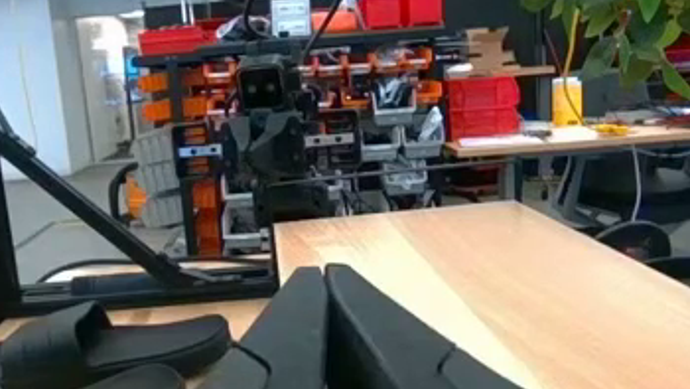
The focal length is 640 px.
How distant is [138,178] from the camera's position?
2637mm

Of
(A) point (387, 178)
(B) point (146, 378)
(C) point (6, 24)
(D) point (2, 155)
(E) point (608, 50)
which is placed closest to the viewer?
(E) point (608, 50)

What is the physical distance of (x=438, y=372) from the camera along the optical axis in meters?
0.069

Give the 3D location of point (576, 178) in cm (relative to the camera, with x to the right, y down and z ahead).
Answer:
(91.4, -6.4, 269.8)

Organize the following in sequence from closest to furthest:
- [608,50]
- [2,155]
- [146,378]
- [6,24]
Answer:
[608,50] → [146,378] → [2,155] → [6,24]

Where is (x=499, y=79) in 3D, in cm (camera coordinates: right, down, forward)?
(54.3, -41.1, 237.1)

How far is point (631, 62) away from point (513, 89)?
2.048 m

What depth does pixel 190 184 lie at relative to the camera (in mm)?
2464

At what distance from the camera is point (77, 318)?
0.542m

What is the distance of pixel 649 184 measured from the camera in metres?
2.557

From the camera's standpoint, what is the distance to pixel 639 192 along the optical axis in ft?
8.165

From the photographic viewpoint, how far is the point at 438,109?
229.2cm

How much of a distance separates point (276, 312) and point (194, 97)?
240.3 cm

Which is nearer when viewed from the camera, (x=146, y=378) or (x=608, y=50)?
(x=608, y=50)

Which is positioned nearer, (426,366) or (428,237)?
(426,366)

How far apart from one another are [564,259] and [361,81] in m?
1.846

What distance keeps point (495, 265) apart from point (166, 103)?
2.230m

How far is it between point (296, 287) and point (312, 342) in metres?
0.019

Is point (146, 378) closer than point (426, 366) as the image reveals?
No

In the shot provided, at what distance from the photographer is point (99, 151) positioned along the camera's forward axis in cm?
442.0

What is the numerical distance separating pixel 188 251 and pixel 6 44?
2.664 metres

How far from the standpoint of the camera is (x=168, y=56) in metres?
2.361

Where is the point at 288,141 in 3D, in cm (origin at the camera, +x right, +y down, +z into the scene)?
(-5.5, -5.0, 60.3)
